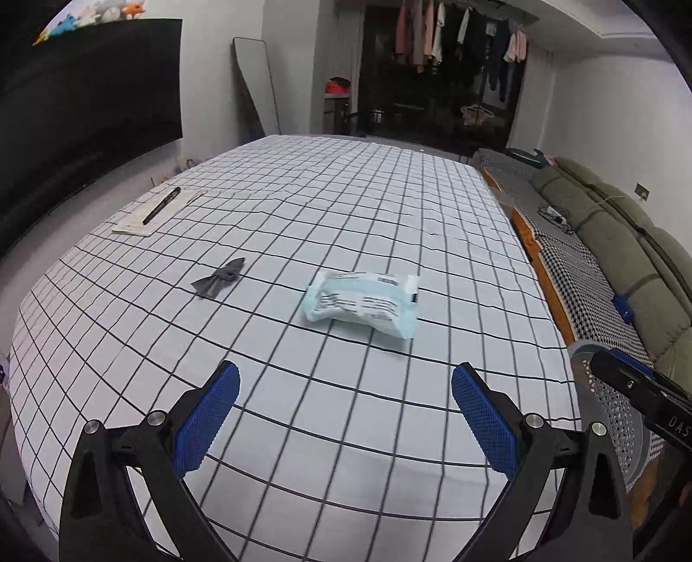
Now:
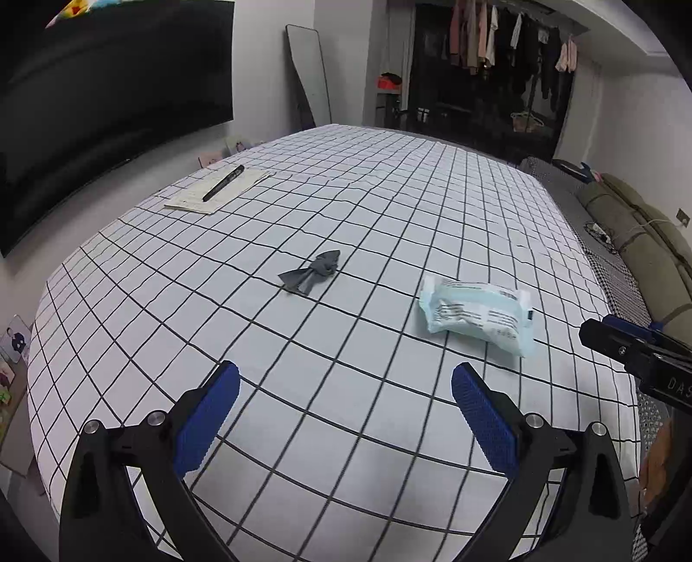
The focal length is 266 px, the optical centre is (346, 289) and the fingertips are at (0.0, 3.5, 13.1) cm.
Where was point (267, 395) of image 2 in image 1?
[178, 380]
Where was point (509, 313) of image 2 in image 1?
[385, 297]
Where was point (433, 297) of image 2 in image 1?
[318, 290]
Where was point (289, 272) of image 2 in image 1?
[199, 280]
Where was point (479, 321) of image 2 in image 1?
[354, 307]
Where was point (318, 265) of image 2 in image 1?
[221, 272]
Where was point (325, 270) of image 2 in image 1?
[227, 275]
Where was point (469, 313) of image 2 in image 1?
[344, 301]
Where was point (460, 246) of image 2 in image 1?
[363, 241]
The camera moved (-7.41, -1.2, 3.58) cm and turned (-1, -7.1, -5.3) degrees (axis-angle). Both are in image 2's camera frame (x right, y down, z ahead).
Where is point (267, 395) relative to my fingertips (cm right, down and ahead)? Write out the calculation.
Same point in image 1: (178, 380)
Lens distortion: too large to triangulate
Estimated depth ≈ 17.1 cm
Right of the camera ≈ -5.6 cm
Down from the camera ≈ 7.4 cm
From the fingertips = (right, down, depth) - fingertips = (-5.6, 7.4, 17.1) - (0.0, 3.5, 13.1) = (-5.6, 3.9, 4.0) cm
Would the fingertips close on that exact spot? no
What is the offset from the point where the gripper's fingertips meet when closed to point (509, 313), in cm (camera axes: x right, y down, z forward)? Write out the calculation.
Same point in image 1: (385, 297)
Lens distortion: too large to triangulate
Estimated depth ≈ 19.4 cm
Right of the camera ≈ 13.8 cm
Down from the camera ≈ 2.0 cm
From the fingertips = (right, down, depth) - fingertips = (13.8, 2.0, 19.4) - (0.0, 3.5, 13.1) = (13.8, -1.5, 6.3) cm
Would the fingertips close on that exact spot? no
